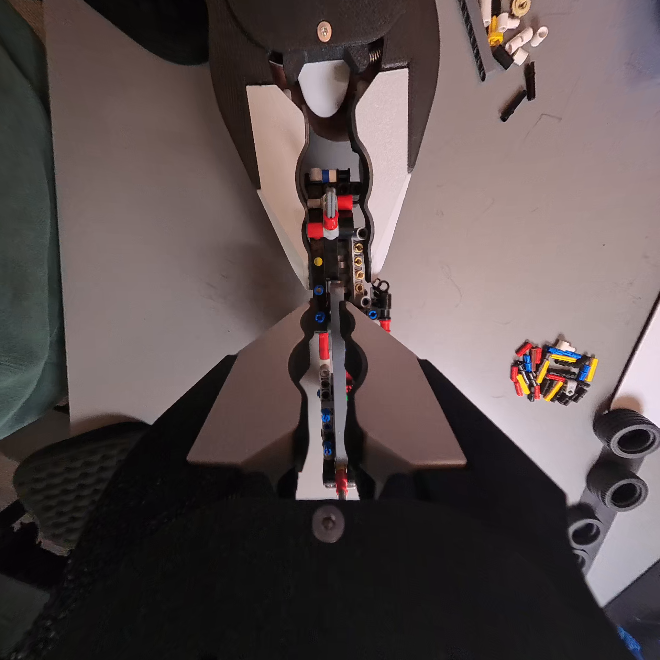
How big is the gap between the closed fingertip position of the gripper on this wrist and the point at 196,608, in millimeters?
127

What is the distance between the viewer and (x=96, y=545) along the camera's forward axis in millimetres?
50

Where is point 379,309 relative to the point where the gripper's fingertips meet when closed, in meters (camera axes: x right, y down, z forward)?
(0.030, 0.002, 0.018)

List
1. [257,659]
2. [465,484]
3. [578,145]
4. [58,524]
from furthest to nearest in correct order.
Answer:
1. [58,524]
2. [578,145]
3. [465,484]
4. [257,659]

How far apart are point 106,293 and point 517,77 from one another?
39.5 centimetres

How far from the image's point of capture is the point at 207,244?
250 mm

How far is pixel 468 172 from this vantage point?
232 mm

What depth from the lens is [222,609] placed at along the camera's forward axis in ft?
0.132

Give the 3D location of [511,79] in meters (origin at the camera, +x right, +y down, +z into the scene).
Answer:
(0.141, -0.195, 0.215)

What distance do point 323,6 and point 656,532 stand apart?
0.560m

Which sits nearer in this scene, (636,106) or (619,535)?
(636,106)

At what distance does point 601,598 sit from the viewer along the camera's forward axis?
0.343m

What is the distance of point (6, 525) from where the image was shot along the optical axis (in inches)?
20.81

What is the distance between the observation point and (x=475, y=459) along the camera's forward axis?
64mm

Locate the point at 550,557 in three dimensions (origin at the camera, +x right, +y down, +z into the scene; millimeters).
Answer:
(39, 40, 49)

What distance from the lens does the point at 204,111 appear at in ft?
0.738

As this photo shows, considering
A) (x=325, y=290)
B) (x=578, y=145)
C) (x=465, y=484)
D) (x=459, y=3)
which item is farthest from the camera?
(x=578, y=145)

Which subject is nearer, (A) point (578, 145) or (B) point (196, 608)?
(B) point (196, 608)

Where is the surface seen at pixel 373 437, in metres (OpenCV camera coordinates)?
(0.011, 0.027, 0.069)

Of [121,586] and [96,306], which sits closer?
[121,586]

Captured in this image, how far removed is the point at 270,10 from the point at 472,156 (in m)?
0.187

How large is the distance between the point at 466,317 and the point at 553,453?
0.183 meters

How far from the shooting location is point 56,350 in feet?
0.931

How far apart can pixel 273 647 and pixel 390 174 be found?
16.4 cm

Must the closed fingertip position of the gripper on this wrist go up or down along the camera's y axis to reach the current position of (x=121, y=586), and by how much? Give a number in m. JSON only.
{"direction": "down", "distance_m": 0.054}

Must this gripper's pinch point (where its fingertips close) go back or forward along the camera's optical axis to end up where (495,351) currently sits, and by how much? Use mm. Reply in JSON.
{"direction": "forward", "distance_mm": 117}

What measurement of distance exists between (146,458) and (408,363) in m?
0.077
